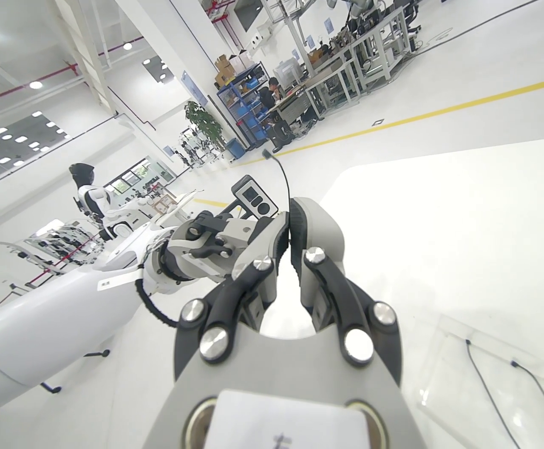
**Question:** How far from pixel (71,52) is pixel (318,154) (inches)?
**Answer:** 275.6 in

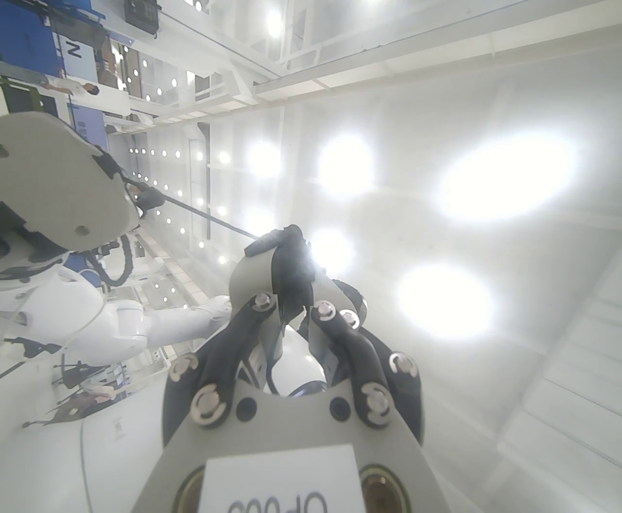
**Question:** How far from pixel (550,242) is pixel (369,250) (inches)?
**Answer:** 90.8 in

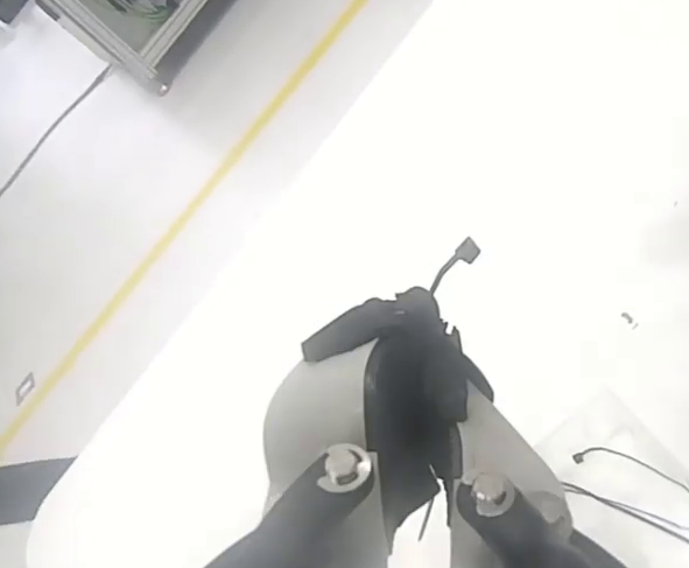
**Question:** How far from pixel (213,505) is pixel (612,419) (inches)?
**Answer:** 12.0 in

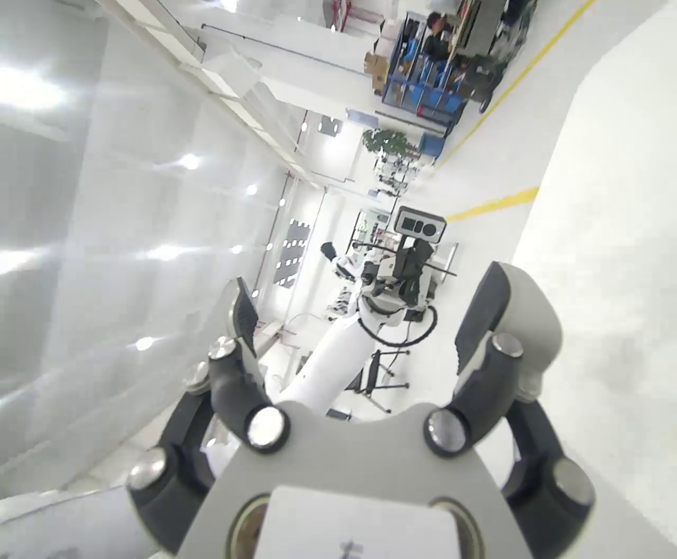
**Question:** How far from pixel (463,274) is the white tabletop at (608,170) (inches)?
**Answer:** 81.5 in

